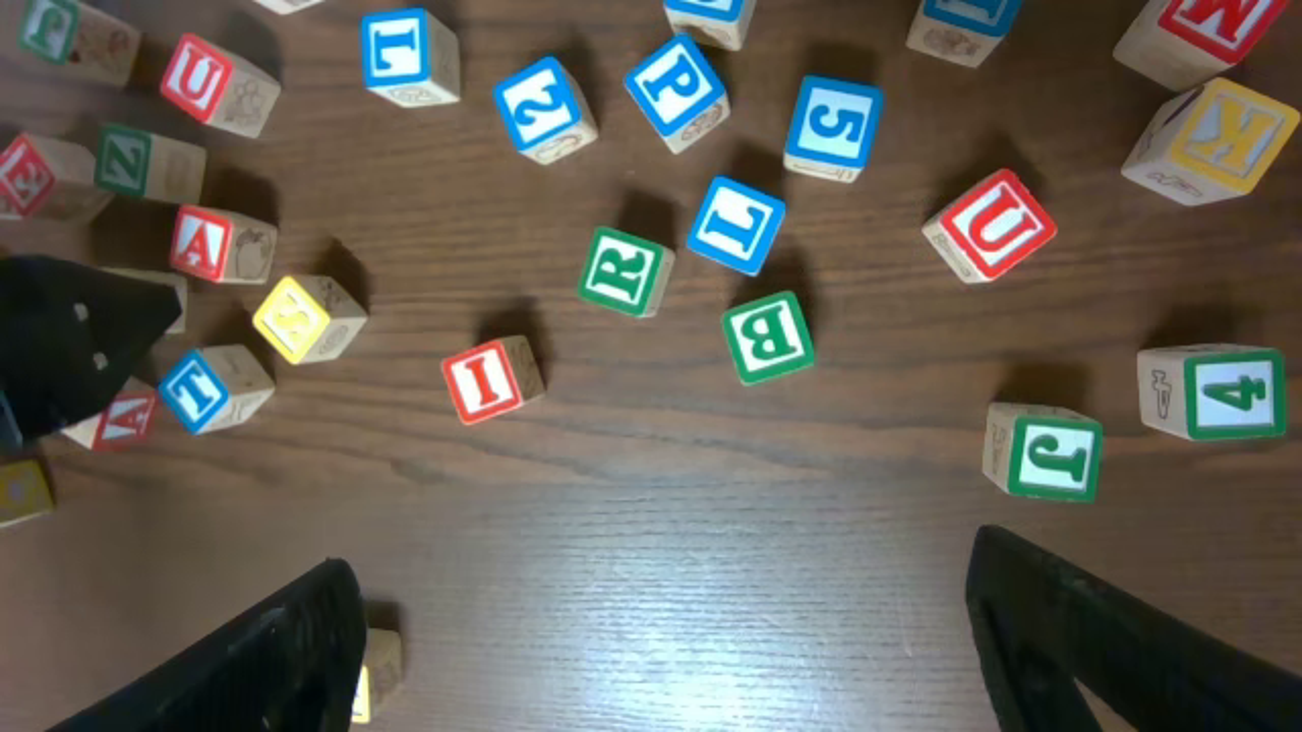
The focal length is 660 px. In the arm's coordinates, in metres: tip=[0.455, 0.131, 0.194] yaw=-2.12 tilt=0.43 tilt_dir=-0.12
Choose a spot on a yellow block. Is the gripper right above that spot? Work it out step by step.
Yellow block: at (1241, 125)
Where the gripper would land: (733, 425)
Offset right in the image: about 0.171 m
Offset up in the image: about 0.110 m
Image right, in the arm's axes = (cos(yaw), sin(yaw)) = (cos(-2.12), sin(-2.12)) = (-0.522, -0.853)
Image up, in the arm's axes = (-sin(yaw), cos(yaw)) = (0.853, -0.522)
Move = offset right * image right + offset up * image up = 0.171 * (-0.522, -0.853) + 0.110 * (0.853, -0.522) = (0.005, -0.203) m
Goal = tip + move = (0.455, 0.131) + (0.005, -0.203) = (0.460, -0.072) m
Distance to move = sqrt(0.005^2 + (-0.203)^2) = 0.203 m
Lined up (within 0.02 m)? 0.203 >= 0.02, so no
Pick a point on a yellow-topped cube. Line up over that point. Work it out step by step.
Yellow-topped cube: at (310, 318)
Where the gripper would land: (733, 425)
Offset right in the image: about -0.186 m
Offset up in the image: about 0.047 m
Image right, in the arm's axes = (cos(yaw), sin(yaw)) = (cos(-2.12), sin(-2.12)) = (-0.522, -0.853)
Image up, in the arm's axes = (-sin(yaw), cos(yaw)) = (0.853, -0.522)
Move = offset right * image right + offset up * image up = -0.186 * (-0.522, -0.853) + 0.047 * (0.853, -0.522) = (0.137, 0.134) m
Goal = tip + move = (0.455, 0.131) + (0.137, 0.134) = (0.592, 0.265) m
Distance to move = sqrt(0.137^2 + 0.134^2) = 0.192 m
Lined up to begin with (within 0.02 m)? 0.192 >= 0.02, so no
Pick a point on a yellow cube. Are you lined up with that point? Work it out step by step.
Yellow cube: at (29, 501)
Where the gripper would land: (733, 425)
Offset right in the image: about -0.381 m
Offset up in the image: about -0.053 m
Image right, in the arm's axes = (cos(yaw), sin(yaw)) = (cos(-2.12), sin(-2.12)) = (-0.522, -0.853)
Image up, in the arm's axes = (-sin(yaw), cos(yaw)) = (0.853, -0.522)
Move = offset right * image right + offset up * image up = -0.381 * (-0.522, -0.853) + (-0.053) * (0.853, -0.522) = (0.154, 0.353) m
Goal = tip + move = (0.455, 0.131) + (0.154, 0.353) = (0.609, 0.484) m
Distance to move = sqrt(0.154^2 + 0.353^2) = 0.385 m
Lined up (within 0.02 m)? 0.385 >= 0.02, so no
